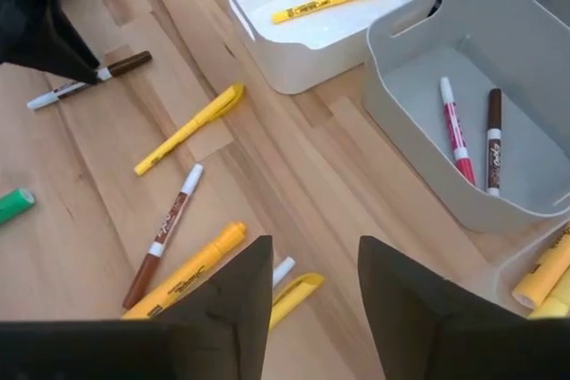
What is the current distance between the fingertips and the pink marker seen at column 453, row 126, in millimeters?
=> It measures 264 millimeters.
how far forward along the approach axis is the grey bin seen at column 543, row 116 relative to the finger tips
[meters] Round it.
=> Approximately 0.22 meters.
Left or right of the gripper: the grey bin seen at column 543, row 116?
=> right
